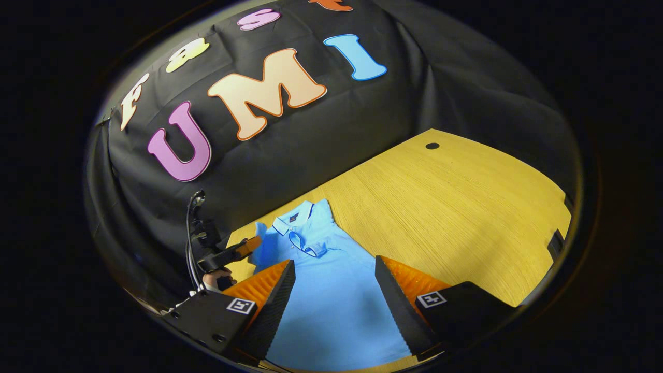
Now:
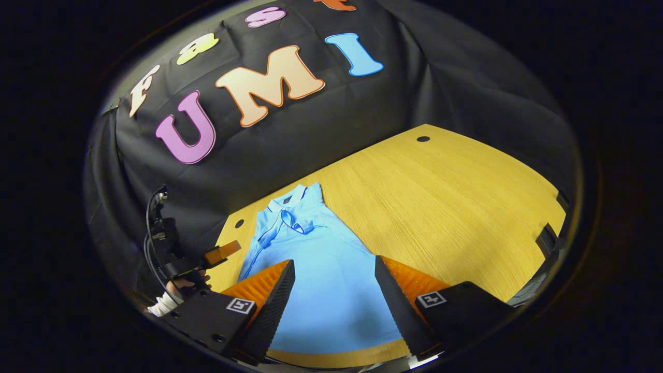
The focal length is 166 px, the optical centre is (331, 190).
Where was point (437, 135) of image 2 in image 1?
[445, 141]
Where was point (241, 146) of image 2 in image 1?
[240, 161]
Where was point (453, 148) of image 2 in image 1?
[465, 155]
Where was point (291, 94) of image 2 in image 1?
[291, 102]
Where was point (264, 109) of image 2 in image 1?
[262, 119]
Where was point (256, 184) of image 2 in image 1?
[258, 200]
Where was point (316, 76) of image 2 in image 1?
[317, 81]
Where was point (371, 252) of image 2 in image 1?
hidden
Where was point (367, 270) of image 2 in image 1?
hidden
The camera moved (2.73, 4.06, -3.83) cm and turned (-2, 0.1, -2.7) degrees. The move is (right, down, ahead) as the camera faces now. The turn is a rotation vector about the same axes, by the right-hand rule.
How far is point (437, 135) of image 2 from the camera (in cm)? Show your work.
In image 1: (445, 141)
Lens distortion: too large to triangulate
Depth ~ 56.5 cm
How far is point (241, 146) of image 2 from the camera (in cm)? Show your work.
In image 1: (240, 161)
Lens distortion: too large to triangulate
Depth ~ 57.0 cm
